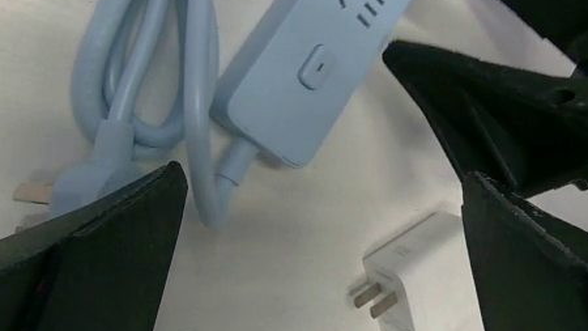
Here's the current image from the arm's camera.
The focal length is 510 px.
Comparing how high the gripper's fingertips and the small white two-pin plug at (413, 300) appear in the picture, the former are higher.
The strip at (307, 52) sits 0.068 m from the gripper's fingertips.
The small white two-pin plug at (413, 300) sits 0.123 m from the gripper's fingertips.
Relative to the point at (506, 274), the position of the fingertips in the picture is higher.
